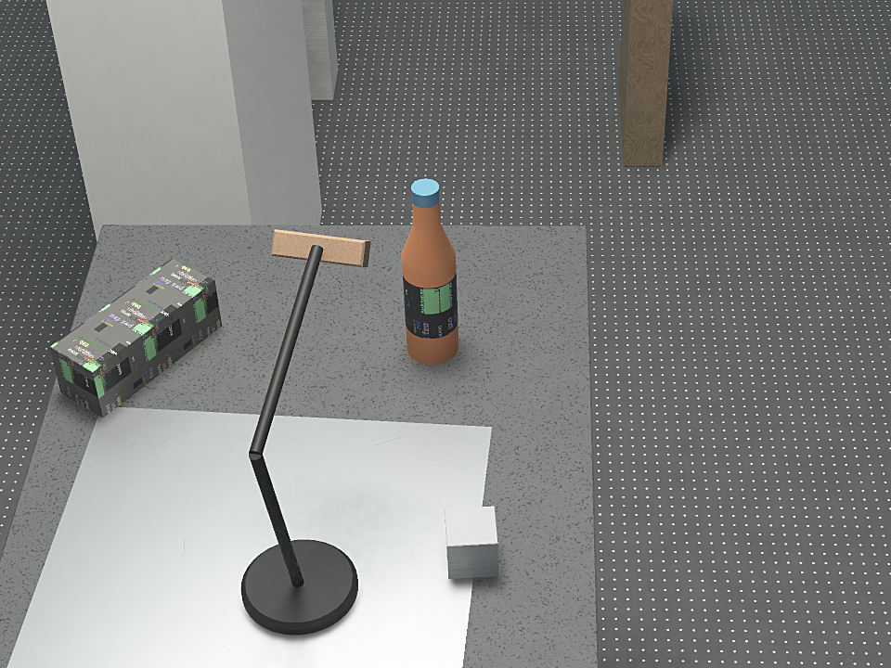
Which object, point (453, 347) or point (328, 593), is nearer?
point (328, 593)

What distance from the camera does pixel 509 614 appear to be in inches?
67.70

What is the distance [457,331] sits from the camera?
198.9 cm

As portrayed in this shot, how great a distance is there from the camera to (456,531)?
173.5cm

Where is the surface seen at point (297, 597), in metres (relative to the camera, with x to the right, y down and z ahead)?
(-0.146, 0.260, 1.720)

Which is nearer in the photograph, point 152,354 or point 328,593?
point 328,593

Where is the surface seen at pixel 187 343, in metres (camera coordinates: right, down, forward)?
(-0.297, 0.011, 2.013)

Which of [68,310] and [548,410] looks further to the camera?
[68,310]

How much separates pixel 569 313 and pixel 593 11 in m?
2.297

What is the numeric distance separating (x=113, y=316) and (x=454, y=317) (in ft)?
1.258

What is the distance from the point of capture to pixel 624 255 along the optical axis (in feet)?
11.539

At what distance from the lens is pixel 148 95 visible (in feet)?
8.549

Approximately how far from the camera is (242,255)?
2153 millimetres

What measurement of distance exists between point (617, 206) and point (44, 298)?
1187 mm

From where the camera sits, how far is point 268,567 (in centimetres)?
175.0

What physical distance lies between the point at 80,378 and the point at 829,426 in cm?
163.9

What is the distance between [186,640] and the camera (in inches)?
67.19

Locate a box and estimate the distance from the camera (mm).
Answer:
[136, 337], 1935 mm
